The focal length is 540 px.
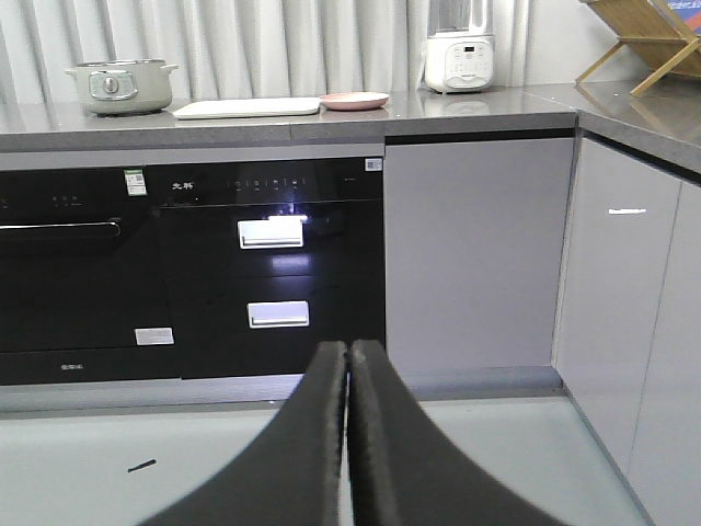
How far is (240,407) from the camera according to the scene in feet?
5.281

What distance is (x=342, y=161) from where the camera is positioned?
1334 mm

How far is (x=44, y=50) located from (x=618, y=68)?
191.9 cm

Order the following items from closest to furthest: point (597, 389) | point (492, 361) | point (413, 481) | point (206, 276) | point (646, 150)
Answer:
point (413, 481) → point (646, 150) → point (597, 389) → point (206, 276) → point (492, 361)

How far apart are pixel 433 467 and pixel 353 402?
28mm

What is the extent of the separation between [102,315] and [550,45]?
162.6 centimetres

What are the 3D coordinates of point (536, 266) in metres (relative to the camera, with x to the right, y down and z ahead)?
(0.494, 0.055, 1.442)

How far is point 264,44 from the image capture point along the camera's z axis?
181.3cm

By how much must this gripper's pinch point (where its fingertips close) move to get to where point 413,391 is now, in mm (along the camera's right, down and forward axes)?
(188, 399, 1484)

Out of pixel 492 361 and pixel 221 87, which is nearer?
pixel 492 361

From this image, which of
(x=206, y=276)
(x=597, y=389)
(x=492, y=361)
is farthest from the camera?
(x=492, y=361)

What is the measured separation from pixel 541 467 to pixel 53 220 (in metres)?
1.356

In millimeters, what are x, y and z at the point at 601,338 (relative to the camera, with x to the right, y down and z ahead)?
(566, 206, 1227)

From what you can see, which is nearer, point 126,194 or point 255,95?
point 126,194

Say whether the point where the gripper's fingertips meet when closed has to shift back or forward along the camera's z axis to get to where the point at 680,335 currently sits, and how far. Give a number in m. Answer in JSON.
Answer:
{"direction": "forward", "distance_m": 0.807}

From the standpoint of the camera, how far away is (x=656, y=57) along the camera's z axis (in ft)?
5.371

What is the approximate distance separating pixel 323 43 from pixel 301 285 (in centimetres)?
87.0

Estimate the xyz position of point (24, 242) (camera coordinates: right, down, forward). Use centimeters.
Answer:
(-82.2, -0.9, 138.8)

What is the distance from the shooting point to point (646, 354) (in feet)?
3.413

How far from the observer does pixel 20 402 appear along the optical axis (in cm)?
159.2

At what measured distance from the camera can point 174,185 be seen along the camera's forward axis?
1352 millimetres

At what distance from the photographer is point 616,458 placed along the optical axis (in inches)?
46.51

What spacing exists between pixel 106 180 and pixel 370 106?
691 mm

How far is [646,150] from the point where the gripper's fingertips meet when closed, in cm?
105.7

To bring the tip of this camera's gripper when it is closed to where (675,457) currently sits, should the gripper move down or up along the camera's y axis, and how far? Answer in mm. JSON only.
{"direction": "down", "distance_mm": 340}

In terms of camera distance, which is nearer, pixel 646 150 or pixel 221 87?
pixel 646 150

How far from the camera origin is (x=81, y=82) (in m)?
1.462
